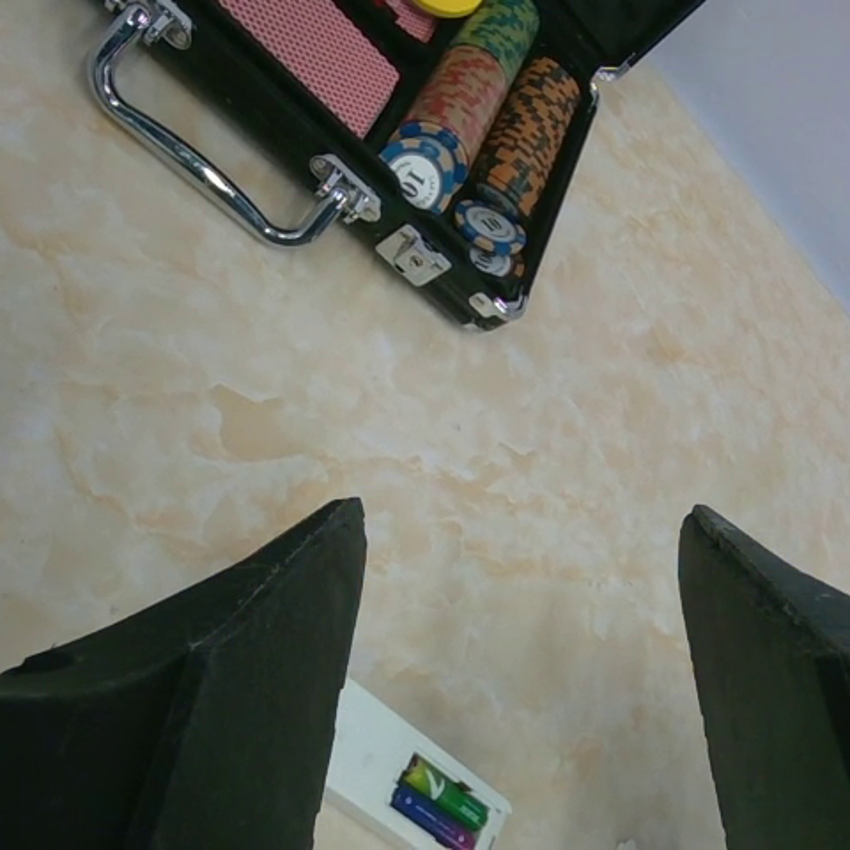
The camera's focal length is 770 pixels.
If I wanted my jaws lined up with the green battery near (x=427, y=780), how far would I slide sideways in cm? Reply in plain English. -> Compared with the fingertips, the green battery near (x=427, y=780) sits off to the side by 3.4 centimeters to the left.
